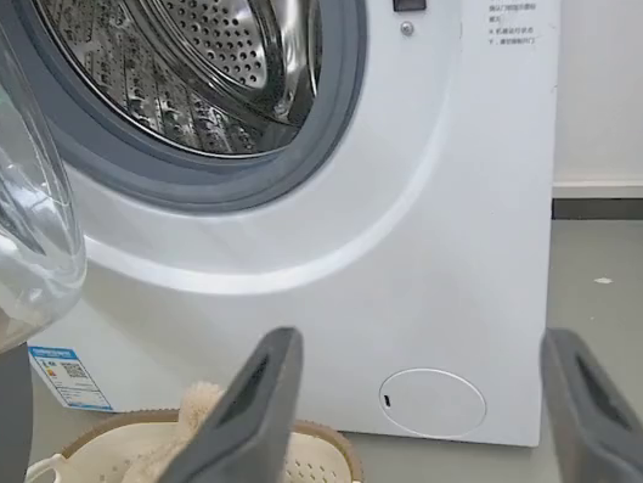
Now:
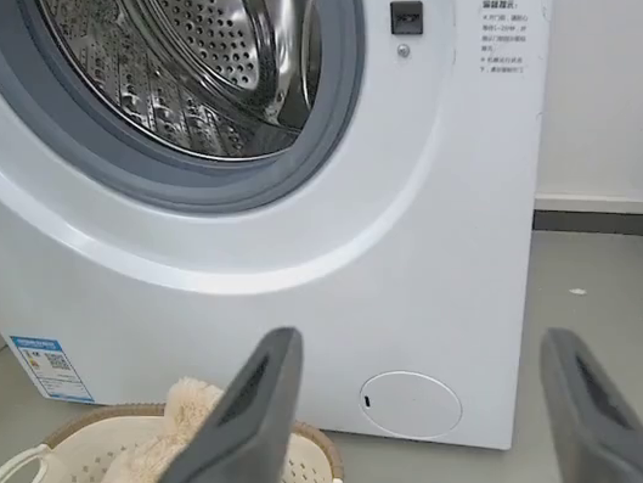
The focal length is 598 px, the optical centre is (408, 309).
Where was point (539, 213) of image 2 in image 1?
[558, 201]
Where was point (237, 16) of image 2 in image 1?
[243, 15]
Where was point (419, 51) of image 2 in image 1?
[424, 28]
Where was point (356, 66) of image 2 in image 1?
[359, 48]
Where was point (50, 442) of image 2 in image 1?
[65, 451]
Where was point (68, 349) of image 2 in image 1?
[83, 357]
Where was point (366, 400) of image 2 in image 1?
[386, 400]
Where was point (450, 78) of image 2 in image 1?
[457, 54]
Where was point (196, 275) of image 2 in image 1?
[207, 277]
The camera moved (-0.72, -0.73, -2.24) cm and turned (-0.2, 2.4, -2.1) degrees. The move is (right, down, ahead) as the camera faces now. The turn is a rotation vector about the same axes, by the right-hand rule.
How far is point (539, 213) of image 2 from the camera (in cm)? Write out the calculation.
Same point in image 1: (558, 201)
Lens distortion: small
Without the rotation = (558, 201) rotated by (0.2, -2.4, 2.1) degrees = (536, 205)
Shift in y = 205 - 213 = -8 px, too small to triangulate
Estimated depth ≈ 104.1 cm
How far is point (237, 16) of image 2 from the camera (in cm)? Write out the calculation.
Same point in image 1: (243, 15)
Lens distortion: small
Without the rotation = (243, 15) rotated by (0.2, -2.4, 2.1) degrees = (227, 2)
Shift in y = 2 - 16 = -14 px
Pixels from centre = 2 - 309 = -307 px
Depth = (focal length · move down - pixels from centre · move ahead) / shift = (598 · (-0.73) - (-307) · (-2.24)) / (-14) = (-436.54 - 687.68) / (-14) = -1124.22 / (-14) = 80.3 cm
